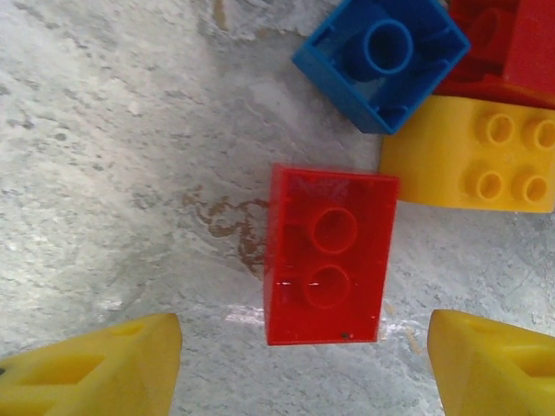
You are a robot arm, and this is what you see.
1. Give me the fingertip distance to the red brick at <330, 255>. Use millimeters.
About 21 mm
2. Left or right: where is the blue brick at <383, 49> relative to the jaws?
Right
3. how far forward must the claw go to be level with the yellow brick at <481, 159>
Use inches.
About 1.1 in
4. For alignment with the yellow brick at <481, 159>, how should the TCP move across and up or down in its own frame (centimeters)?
5.1 cm right, 3.7 cm up
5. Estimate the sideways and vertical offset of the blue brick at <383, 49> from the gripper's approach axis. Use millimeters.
22 mm right, 66 mm up
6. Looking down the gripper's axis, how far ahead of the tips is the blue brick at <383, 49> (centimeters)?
About 3.7 cm
